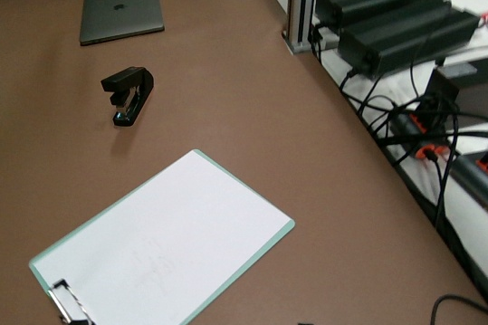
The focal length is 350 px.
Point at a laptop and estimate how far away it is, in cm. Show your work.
Pixel: (121, 11)
Edge pixels: (81, 19), (160, 3)
Size in pixels = sqrt((160 - 81)**2 + (19 - 3)**2) = 81 px
Physical size ~ 21.2 cm
Distance from the camera = focal length * physical size / size in pixels = 350 * 21.2 / 81 = 91.6 cm
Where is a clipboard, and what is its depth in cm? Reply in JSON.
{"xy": [138, 272], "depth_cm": 46.1}
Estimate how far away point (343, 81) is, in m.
0.673
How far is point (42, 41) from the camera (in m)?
0.897
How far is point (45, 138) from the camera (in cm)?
65.1
